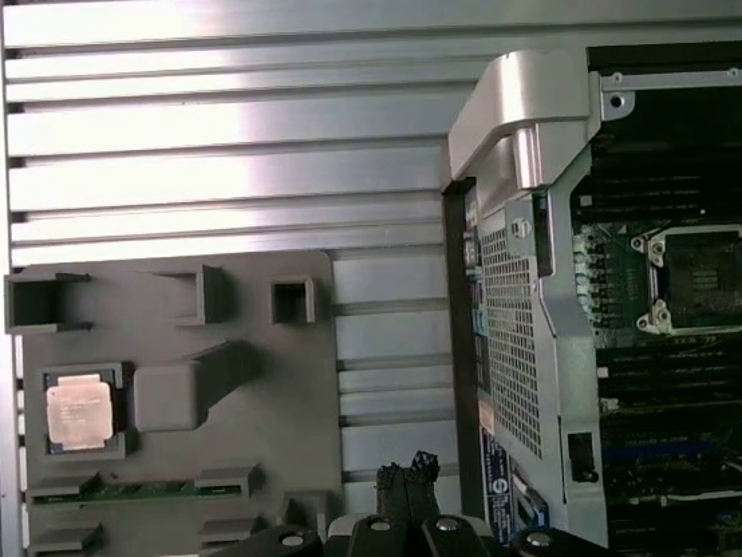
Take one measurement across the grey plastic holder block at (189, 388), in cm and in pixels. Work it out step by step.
Actual size ≈ 2.9 cm
Edges: (181, 361), (201, 424)
Size in the image = sqrt((201 - 181)^2 + (424 - 361)^2) = 66 px
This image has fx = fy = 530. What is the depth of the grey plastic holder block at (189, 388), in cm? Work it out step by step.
Depth = focal length * actual size / size in the image = 530 * 2.9 / 66 = 23.3 cm
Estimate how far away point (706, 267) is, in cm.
36.7
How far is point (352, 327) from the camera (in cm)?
38.2
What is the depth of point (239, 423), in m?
0.372
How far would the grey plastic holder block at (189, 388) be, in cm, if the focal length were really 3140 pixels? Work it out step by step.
Depth = focal length * actual size / size in the image = 3140 * 2.9 / 66 = 138.0 cm
